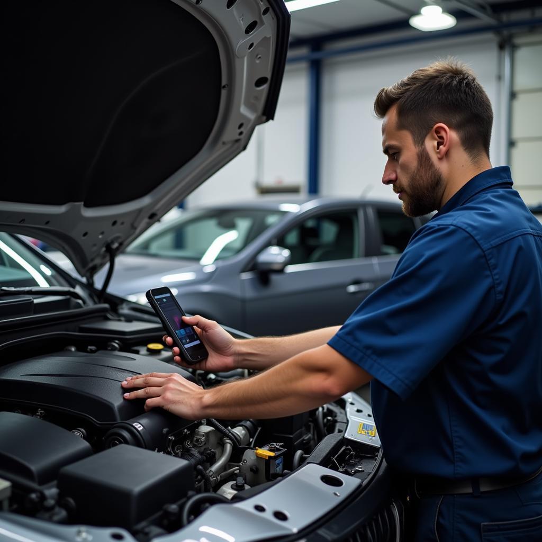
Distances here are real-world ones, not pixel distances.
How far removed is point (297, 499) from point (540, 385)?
648 mm

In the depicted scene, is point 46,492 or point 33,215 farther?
point 33,215

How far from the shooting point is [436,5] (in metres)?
7.66

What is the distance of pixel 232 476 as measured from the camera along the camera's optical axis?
1.89 meters

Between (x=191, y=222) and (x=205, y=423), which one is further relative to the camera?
(x=191, y=222)

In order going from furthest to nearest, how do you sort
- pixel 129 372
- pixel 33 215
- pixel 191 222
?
pixel 191 222, pixel 33 215, pixel 129 372

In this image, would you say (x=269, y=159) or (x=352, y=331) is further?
(x=269, y=159)

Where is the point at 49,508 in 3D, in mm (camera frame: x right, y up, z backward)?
(-453, -487, -1327)

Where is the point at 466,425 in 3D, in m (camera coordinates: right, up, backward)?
(0.46, -0.36, -1.53)

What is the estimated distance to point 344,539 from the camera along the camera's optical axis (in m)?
1.45

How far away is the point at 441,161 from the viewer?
1631 mm

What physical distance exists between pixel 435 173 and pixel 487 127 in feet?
0.61

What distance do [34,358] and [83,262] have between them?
75 cm

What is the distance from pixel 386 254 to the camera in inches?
206

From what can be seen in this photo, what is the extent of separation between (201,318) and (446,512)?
94 cm

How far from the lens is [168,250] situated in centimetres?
500

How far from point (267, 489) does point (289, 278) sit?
120 inches

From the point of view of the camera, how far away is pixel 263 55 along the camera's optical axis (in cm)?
217

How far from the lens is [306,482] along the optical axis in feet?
5.30

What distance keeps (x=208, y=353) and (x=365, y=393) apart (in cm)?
249

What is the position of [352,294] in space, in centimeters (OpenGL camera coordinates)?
(60, -18, -483)

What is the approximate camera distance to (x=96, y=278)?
14.2 ft

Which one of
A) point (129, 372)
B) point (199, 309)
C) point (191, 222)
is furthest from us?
point (191, 222)
